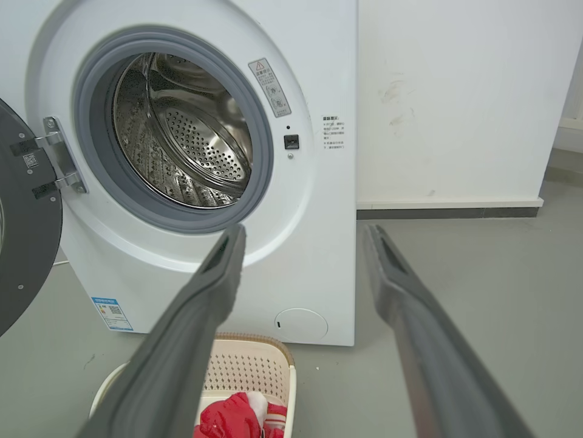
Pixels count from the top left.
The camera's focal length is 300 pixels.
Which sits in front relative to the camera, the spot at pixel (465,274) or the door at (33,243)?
door at (33,243)
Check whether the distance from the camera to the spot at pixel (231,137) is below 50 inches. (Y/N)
Y.
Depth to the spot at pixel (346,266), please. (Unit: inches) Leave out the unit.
21.5
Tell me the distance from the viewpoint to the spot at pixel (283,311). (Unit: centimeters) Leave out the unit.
63.3
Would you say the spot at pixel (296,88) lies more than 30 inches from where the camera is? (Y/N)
N.
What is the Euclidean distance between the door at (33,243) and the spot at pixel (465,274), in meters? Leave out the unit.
1.000
